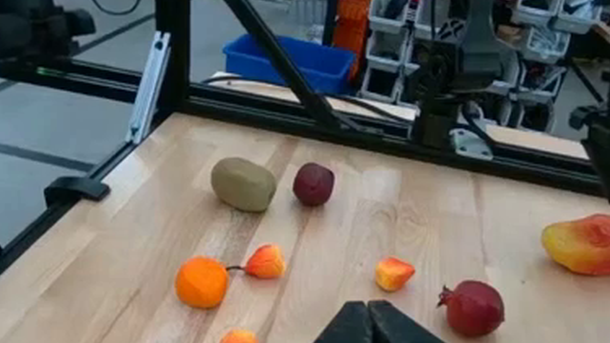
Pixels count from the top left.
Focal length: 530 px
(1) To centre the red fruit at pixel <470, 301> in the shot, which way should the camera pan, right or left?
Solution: right
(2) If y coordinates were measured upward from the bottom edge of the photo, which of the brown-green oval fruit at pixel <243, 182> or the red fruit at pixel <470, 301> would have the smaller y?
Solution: the red fruit
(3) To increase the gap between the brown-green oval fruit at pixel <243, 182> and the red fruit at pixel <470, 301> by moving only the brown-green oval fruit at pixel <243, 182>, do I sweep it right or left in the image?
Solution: left
